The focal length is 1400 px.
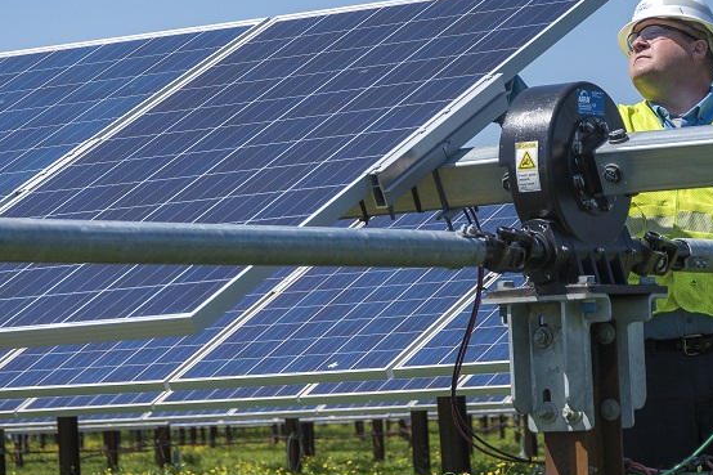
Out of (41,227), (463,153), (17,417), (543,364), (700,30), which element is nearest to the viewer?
(41,227)

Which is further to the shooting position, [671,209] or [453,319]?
[453,319]

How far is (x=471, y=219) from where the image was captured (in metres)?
3.94

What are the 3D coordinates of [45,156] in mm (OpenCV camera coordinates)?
(-2145, -560, 9696)

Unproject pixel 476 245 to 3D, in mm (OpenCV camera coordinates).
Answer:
(257, 16, 2993)

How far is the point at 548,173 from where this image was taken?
3.15 metres

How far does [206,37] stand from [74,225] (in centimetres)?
946

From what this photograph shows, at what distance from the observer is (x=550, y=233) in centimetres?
313

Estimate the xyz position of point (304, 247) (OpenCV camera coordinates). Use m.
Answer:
(-0.10, 0.02, 2.75)

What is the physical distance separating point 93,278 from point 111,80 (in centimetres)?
438

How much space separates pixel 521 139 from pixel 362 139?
13.0 feet

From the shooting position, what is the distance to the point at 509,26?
8515 millimetres

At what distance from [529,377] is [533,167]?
48 cm

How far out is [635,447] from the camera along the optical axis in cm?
486

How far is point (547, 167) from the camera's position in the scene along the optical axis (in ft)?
10.4

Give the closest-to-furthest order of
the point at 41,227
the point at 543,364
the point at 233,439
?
the point at 41,227 → the point at 543,364 → the point at 233,439

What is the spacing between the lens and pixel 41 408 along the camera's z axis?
1740 centimetres

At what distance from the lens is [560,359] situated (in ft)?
10.3

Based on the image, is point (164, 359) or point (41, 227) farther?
point (164, 359)

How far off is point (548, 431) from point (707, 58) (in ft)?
8.43

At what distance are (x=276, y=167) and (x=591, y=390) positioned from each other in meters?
4.64

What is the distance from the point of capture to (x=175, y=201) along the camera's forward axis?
7.68 m

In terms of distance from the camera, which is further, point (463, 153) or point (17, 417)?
point (17, 417)
